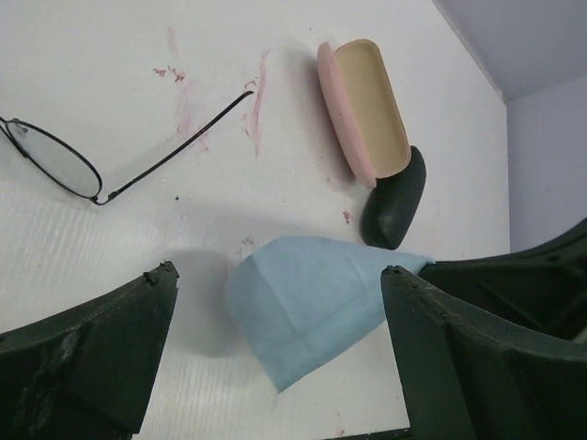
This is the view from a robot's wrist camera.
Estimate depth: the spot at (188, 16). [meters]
0.310
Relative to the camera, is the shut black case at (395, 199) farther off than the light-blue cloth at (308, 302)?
yes
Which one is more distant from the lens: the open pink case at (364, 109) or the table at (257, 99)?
open pink case
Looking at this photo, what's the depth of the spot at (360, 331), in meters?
0.247
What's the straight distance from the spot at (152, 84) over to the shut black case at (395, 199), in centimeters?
28.4
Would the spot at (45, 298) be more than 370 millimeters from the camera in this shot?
no
